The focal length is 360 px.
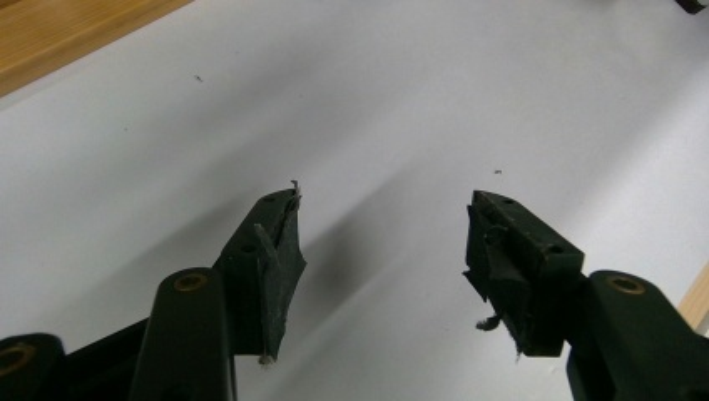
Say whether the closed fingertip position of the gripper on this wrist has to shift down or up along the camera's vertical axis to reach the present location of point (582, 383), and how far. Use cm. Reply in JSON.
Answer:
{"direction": "down", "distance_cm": 2.7}

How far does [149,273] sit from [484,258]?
0.110 m

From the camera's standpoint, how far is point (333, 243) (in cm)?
14.2

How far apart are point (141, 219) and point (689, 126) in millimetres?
275

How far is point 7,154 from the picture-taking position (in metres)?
0.123

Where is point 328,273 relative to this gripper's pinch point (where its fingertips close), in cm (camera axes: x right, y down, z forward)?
(-2.0, 2.0, 2.6)

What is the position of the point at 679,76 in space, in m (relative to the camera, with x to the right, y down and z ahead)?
(0.185, -0.071, 0.206)

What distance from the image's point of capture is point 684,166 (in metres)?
0.193

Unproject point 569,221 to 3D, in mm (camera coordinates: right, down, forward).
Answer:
(100, 10, 169)

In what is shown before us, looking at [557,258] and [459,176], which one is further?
[459,176]

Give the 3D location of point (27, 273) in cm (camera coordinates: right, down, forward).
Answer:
(-10.7, 2.4, 11.7)

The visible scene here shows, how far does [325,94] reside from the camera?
0.154 m

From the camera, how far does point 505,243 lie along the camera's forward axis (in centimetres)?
8.6

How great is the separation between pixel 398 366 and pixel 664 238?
15.1cm

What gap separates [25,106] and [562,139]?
0.735ft

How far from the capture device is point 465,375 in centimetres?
14.3

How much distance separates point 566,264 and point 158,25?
0.163 meters

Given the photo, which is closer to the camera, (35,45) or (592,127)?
(35,45)

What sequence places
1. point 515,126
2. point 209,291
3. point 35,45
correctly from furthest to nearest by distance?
point 515,126 → point 35,45 → point 209,291

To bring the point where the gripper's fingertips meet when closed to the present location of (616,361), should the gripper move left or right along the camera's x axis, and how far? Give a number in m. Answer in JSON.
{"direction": "right", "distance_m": 0.032}

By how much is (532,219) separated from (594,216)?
0.113 metres

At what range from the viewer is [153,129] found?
0.136m

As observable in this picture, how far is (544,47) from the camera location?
18.7 centimetres

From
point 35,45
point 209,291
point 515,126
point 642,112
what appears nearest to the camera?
point 209,291

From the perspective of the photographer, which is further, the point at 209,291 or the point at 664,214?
the point at 664,214

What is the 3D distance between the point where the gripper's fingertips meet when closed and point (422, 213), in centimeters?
4.4

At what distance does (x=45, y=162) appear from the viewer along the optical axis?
12.5 centimetres
